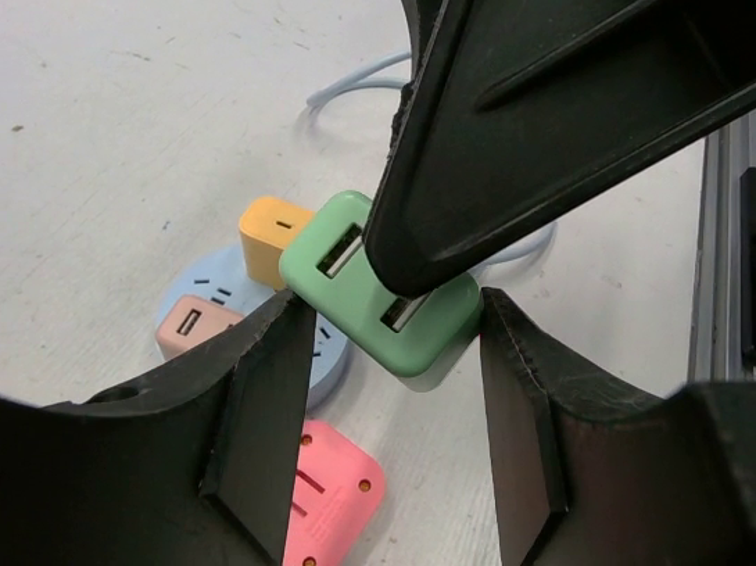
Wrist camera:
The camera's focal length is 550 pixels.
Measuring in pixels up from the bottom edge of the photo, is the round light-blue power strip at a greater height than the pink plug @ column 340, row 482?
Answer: yes
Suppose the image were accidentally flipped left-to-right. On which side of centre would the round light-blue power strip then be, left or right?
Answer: right
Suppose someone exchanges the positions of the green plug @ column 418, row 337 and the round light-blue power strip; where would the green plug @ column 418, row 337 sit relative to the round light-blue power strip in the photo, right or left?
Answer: left
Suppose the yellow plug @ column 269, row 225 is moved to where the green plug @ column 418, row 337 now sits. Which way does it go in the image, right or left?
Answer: right
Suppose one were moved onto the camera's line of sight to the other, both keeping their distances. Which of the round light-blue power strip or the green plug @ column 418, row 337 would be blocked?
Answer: the round light-blue power strip
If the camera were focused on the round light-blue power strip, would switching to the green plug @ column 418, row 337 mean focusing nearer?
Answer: yes
